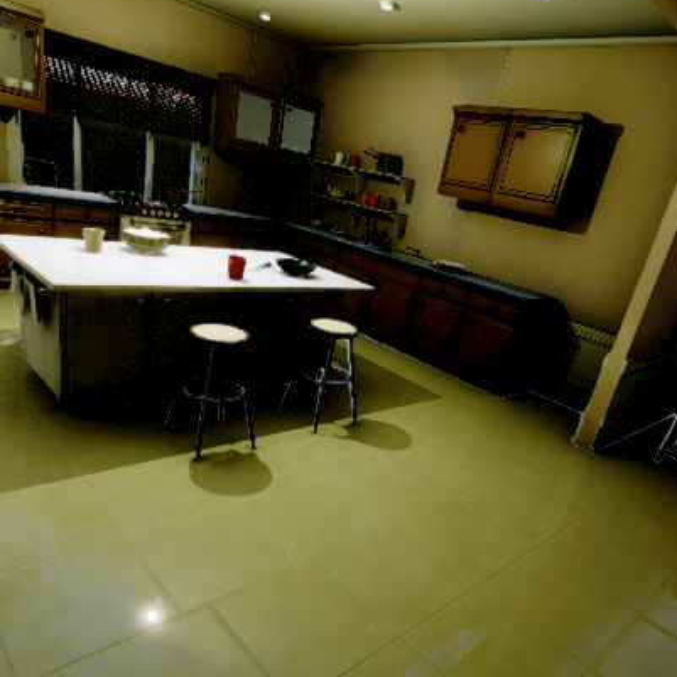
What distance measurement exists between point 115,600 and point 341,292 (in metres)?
2.65

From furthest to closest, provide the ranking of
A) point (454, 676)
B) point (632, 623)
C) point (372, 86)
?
point (372, 86) → point (632, 623) → point (454, 676)

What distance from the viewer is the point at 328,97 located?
6786 mm

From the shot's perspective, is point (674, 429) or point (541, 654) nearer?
point (541, 654)

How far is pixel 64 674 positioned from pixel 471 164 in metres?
4.68

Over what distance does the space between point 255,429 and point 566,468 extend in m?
2.04

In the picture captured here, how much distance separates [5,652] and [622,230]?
467 centimetres

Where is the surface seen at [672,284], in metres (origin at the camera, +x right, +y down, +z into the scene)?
(2.30, -0.35, 3.72)

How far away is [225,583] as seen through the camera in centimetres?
195

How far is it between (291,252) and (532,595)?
16.5 ft

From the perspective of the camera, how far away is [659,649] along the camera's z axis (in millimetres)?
1978

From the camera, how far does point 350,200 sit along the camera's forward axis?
260 inches

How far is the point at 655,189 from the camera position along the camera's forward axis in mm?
4196

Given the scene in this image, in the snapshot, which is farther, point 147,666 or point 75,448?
point 75,448

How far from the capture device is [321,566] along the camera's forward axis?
83.9 inches

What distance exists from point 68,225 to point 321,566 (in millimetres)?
4334

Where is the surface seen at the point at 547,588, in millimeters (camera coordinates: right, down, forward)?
(924, 1105, 2230)

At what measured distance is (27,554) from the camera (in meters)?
1.93

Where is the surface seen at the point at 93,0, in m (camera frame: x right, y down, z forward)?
(-2.23, -3.04, 5.47)

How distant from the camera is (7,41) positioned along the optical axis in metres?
4.98

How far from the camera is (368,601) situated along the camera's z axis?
1975mm

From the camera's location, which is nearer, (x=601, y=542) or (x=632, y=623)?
(x=632, y=623)

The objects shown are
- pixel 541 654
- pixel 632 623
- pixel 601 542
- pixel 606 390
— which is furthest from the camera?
pixel 606 390
